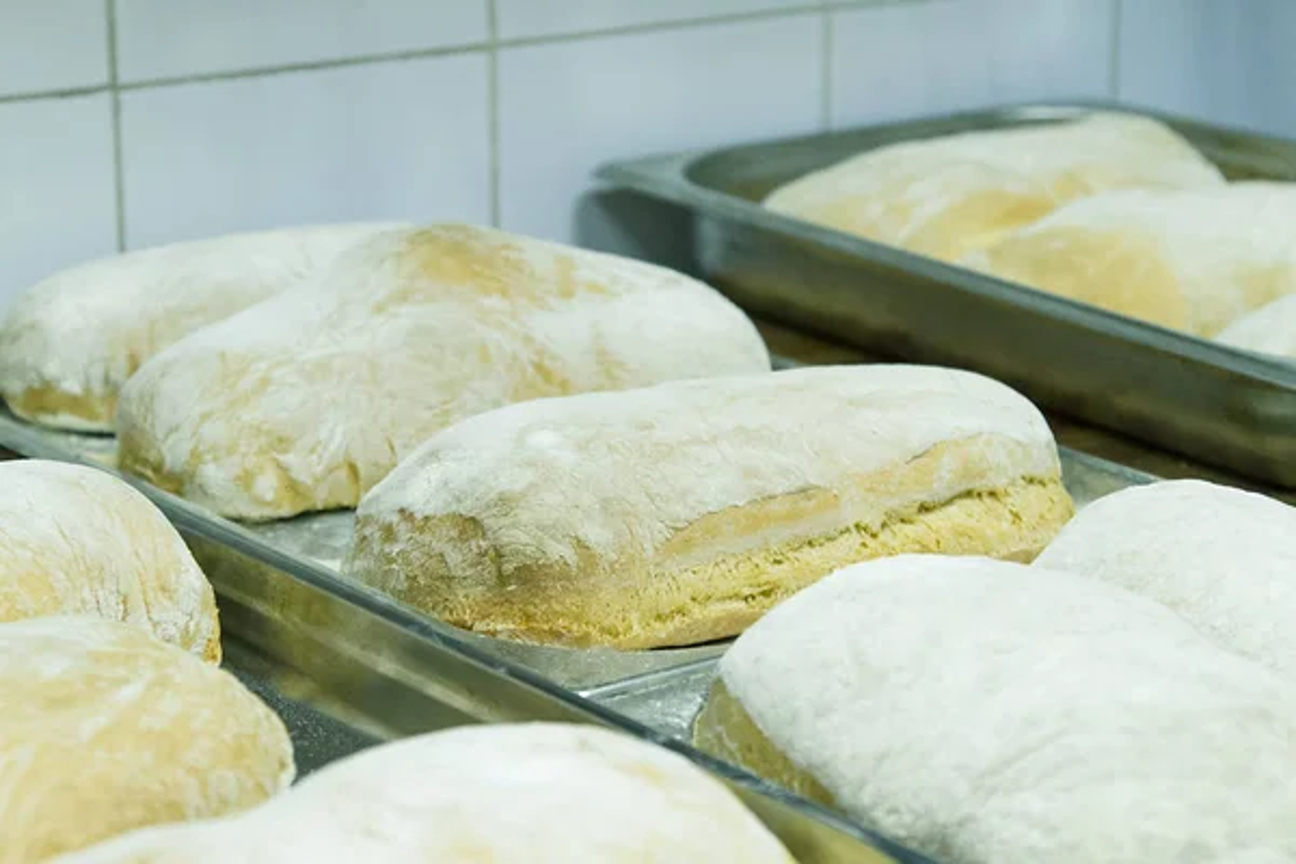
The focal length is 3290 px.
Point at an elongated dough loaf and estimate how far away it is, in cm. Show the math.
Position in the image: (703, 502)
Endpoints: (353, 554), (1053, 450)
Span in pixels = sqrt((1053 - 353)^2 + (554 - 450)^2) = 708 px
True span: about 26.0 cm
Distance = focal length * true span / span in pixels = 3290 * 26.0 / 708 = 120.8 cm
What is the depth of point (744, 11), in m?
1.748
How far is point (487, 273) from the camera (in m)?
1.377
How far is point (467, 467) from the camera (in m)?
1.203
